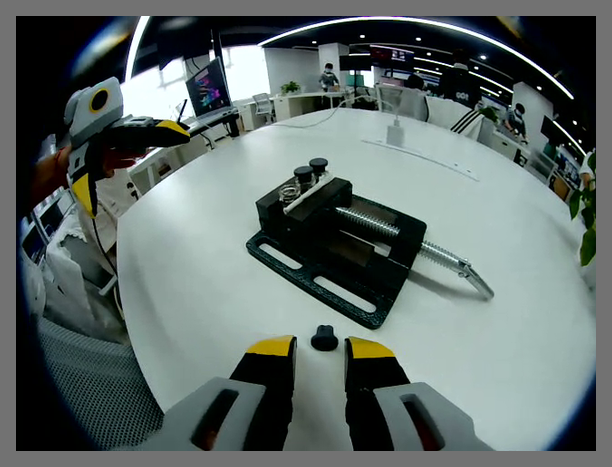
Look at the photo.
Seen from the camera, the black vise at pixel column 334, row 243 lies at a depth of 0.16 m.
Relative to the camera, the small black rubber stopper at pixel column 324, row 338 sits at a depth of 0.12 m.
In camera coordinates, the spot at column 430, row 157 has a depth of 0.35 m.
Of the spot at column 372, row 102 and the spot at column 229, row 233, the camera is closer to the spot at column 229, row 233.
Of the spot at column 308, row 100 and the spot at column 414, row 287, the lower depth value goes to the spot at column 414, row 287.
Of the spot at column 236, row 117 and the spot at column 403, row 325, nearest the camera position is the spot at column 403, row 325.
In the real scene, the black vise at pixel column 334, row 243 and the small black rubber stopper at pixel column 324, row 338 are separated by 0.08 m, point to point.
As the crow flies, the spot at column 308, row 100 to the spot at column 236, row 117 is 3.47 m.
